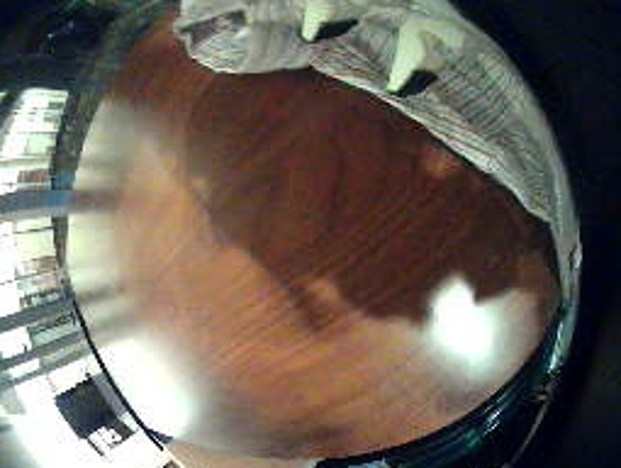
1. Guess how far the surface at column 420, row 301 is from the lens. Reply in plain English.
It's about 79mm away.
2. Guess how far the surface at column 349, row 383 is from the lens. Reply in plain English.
It's about 85mm away.
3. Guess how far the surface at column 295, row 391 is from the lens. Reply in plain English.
It's about 91mm away.
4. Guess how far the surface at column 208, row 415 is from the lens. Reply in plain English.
It's about 110mm away.
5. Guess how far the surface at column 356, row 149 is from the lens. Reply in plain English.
It's about 83mm away.
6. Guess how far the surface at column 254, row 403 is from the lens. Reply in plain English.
It's about 98mm away.
